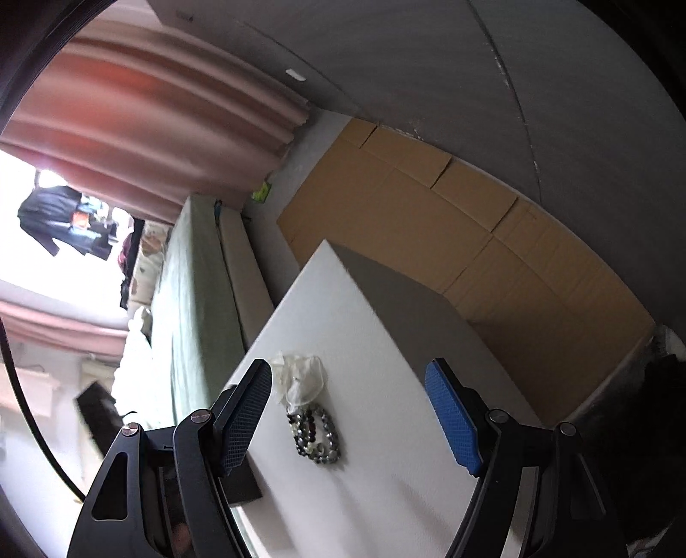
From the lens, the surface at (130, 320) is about 159.9 cm away.
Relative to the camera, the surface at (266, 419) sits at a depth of 30.5 cm.
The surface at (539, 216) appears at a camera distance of 47.3 cm.
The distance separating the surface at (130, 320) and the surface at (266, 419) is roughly 208.9 cm.
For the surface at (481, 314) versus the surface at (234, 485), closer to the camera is the surface at (234, 485).
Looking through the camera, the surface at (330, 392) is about 23.6 cm away.
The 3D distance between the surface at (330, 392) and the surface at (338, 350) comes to 4.2 cm.
